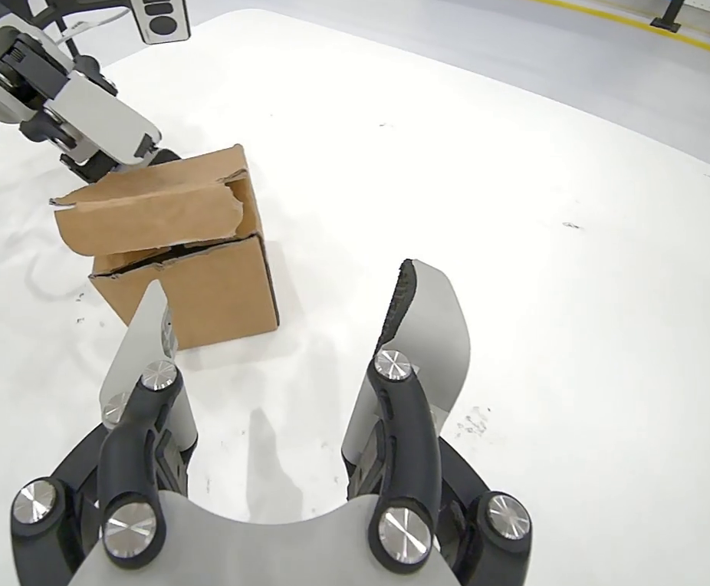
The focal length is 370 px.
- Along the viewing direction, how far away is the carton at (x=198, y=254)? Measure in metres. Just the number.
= 0.165
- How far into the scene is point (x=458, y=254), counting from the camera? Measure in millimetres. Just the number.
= 271
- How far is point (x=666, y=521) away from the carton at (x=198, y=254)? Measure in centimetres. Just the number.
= 24.7
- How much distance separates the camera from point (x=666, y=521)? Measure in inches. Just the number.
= 7.4
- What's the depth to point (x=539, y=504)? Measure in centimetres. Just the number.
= 18.9
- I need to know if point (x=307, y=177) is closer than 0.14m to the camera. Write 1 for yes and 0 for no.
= 0
